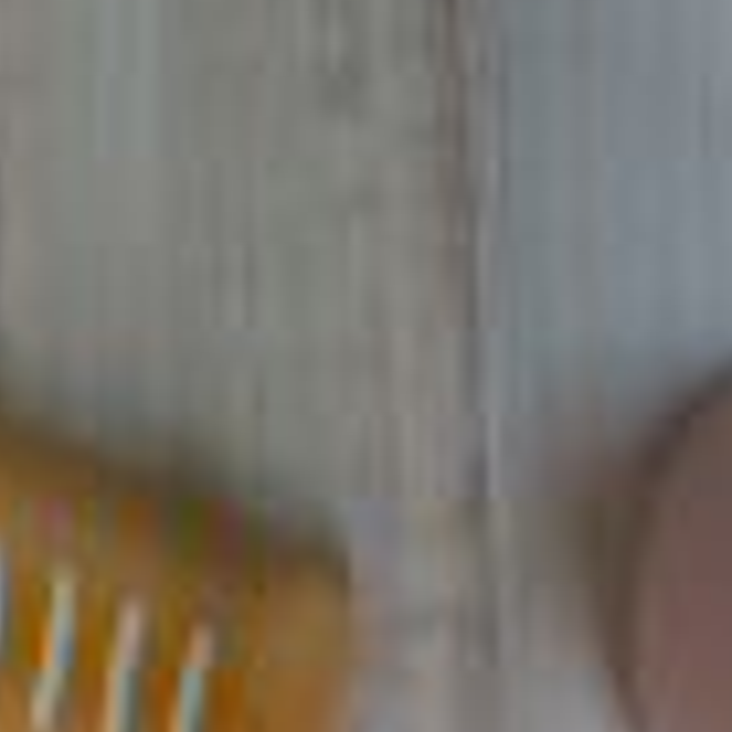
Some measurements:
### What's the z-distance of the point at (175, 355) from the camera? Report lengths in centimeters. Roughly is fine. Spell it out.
Twenty-eight centimetres.

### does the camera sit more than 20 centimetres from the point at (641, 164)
Yes.

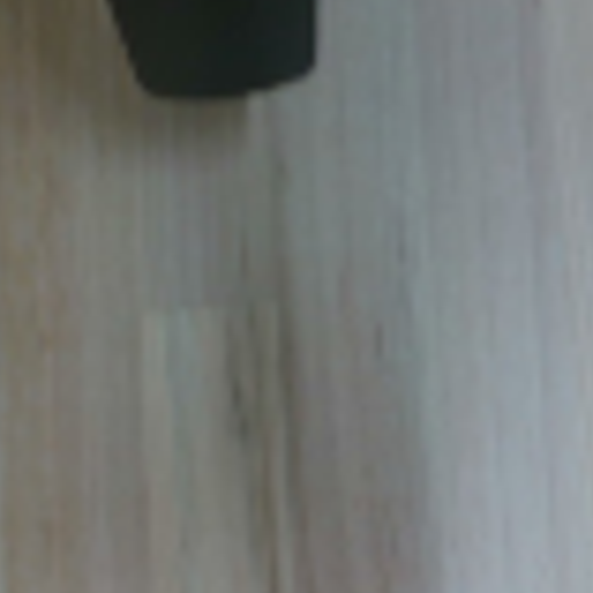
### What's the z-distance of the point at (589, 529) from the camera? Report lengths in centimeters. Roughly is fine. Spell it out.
Twenty centimetres.

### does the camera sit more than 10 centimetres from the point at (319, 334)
Yes.

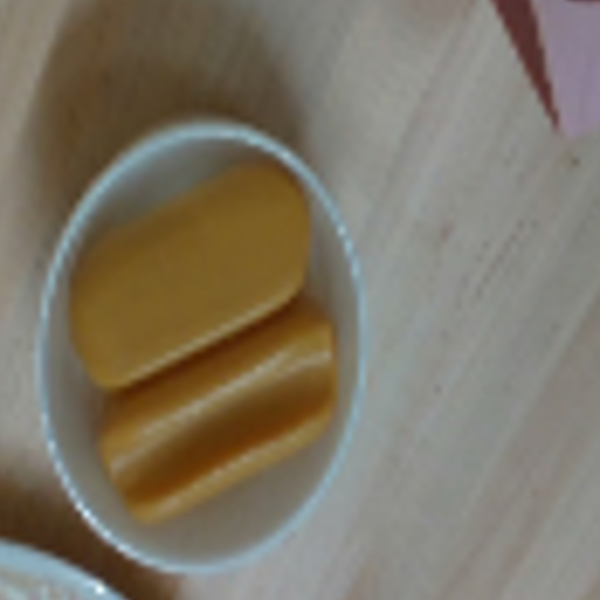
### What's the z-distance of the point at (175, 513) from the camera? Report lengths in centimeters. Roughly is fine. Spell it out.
Thirty centimetres.

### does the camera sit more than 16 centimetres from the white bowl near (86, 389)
Yes.

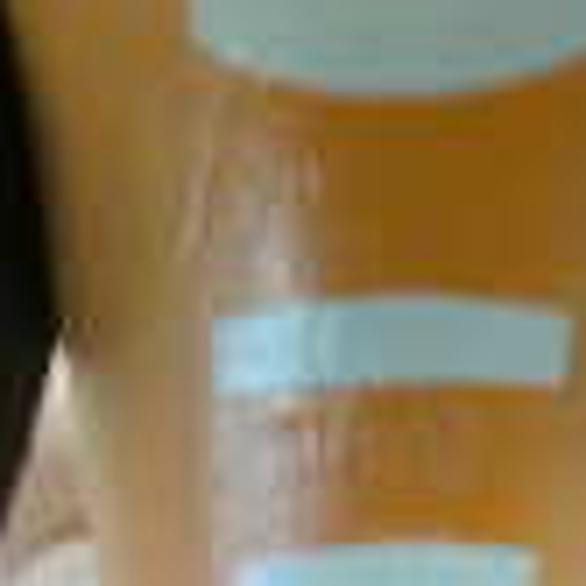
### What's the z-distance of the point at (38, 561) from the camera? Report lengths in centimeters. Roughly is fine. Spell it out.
Thirty-eight centimetres.

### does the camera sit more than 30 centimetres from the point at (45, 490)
Yes.

